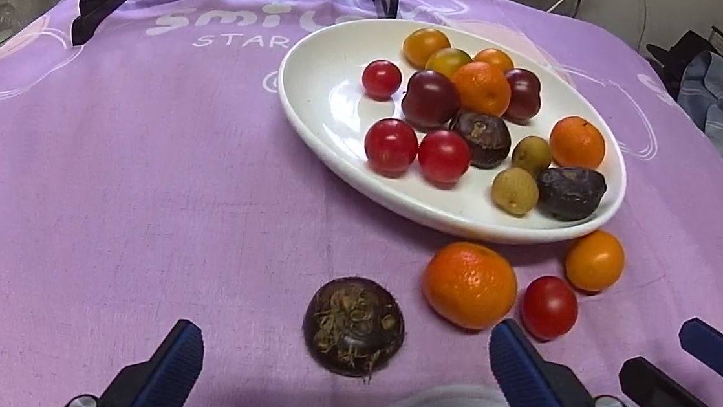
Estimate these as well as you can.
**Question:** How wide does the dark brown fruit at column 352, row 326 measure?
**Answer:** 41 mm

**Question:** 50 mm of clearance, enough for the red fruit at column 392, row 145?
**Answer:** Yes

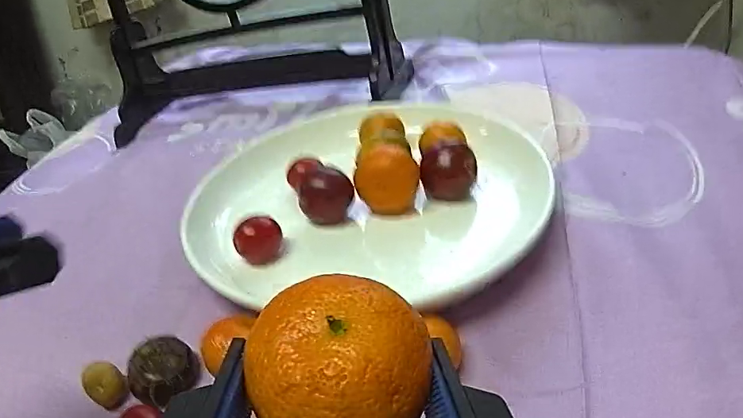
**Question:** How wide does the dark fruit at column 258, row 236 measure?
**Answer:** 32 mm

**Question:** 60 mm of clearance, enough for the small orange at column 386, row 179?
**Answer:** Yes

